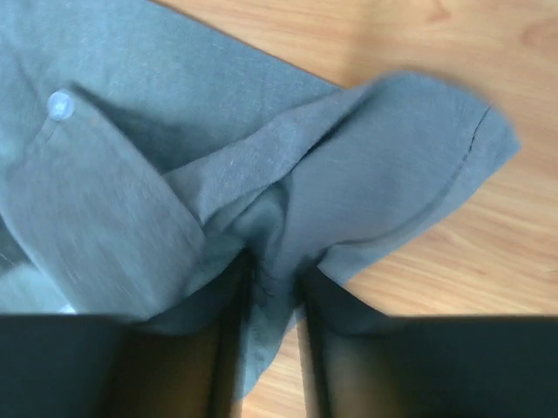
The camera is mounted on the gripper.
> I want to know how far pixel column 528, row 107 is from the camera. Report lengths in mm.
119
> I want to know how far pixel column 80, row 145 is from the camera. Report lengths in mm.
142
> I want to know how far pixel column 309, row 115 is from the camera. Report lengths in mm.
124
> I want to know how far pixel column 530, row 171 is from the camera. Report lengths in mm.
128
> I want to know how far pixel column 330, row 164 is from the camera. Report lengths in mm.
131
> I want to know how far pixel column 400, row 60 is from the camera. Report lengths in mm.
120
